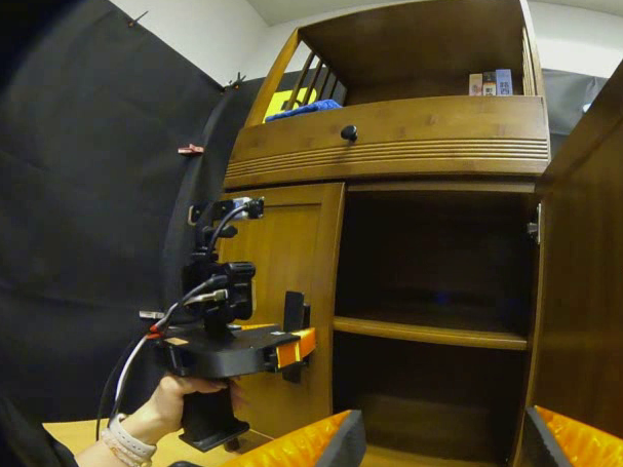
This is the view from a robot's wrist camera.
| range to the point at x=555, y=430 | 7.8 centimetres |
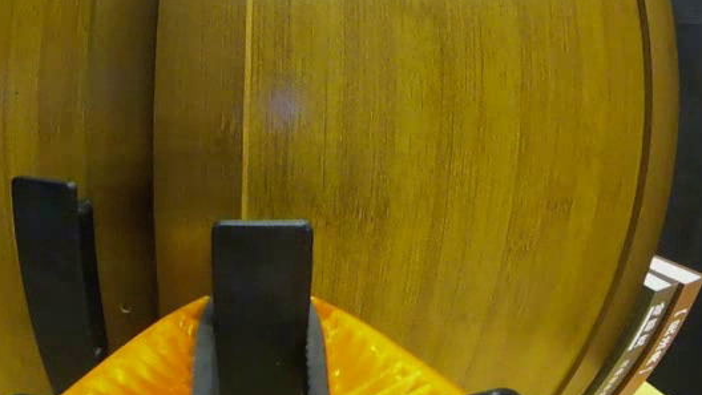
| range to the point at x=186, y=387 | 9.1 centimetres |
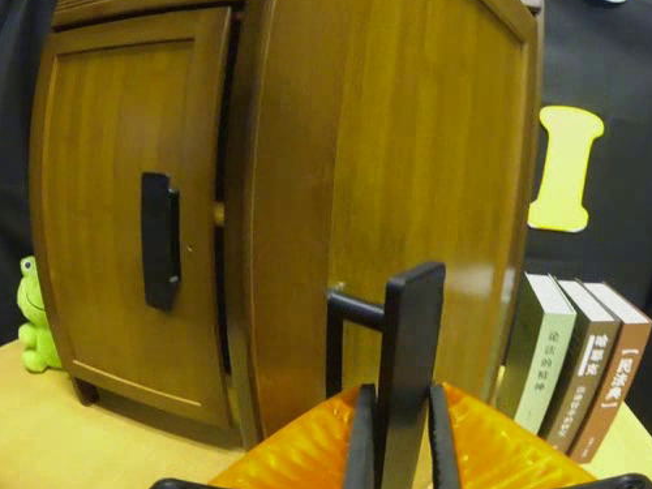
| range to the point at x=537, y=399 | 47.6 centimetres |
